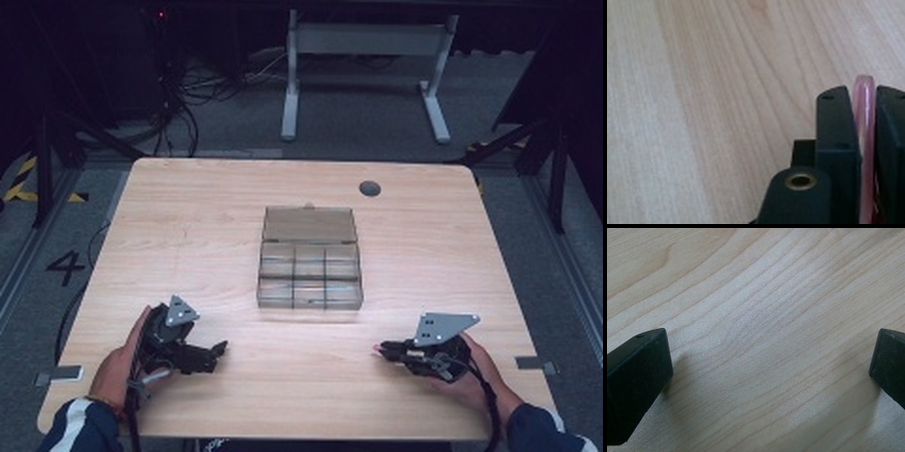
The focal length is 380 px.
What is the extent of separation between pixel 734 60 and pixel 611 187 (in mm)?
57

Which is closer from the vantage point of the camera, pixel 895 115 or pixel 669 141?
pixel 895 115

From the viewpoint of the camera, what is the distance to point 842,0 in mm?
150

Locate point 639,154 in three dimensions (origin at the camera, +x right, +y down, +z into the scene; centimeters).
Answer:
(-3.6, 1.3, 13.2)

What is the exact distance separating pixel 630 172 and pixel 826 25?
3.32 inches

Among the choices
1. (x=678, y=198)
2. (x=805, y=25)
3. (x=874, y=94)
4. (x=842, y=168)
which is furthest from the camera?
(x=805, y=25)

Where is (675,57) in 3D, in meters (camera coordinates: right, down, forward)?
(-0.029, -0.020, 0.148)

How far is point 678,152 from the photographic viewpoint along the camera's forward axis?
13.0 centimetres

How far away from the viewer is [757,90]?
0.136m

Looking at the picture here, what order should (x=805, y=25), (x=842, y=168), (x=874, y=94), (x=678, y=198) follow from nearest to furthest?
(x=842, y=168) → (x=874, y=94) → (x=678, y=198) → (x=805, y=25)

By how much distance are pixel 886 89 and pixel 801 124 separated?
39mm

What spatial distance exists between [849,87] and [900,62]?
0.071 feet

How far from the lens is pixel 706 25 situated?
6.05 inches

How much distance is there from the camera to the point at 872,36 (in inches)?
5.48

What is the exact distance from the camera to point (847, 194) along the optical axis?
74 millimetres

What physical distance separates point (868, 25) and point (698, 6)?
6.9 cm

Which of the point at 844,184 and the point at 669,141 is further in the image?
the point at 669,141

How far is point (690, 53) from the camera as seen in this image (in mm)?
148

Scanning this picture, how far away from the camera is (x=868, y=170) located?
8.6cm

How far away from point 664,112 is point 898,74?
3.23 inches

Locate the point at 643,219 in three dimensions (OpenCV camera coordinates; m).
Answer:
(-0.032, 0.031, 0.121)

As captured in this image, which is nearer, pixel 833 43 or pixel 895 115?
pixel 895 115

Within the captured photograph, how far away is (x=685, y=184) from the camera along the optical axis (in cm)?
12.4
